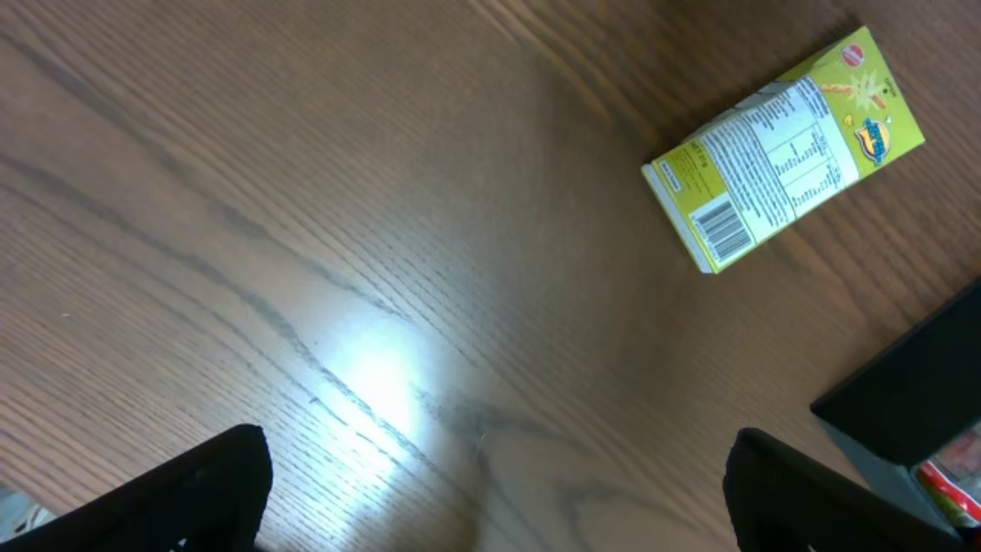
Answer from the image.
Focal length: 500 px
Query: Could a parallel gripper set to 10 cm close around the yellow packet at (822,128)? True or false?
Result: true
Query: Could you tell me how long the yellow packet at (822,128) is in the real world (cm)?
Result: That's around 15.1 cm.
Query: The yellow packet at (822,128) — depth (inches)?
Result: Somewhere near 11.3 in.
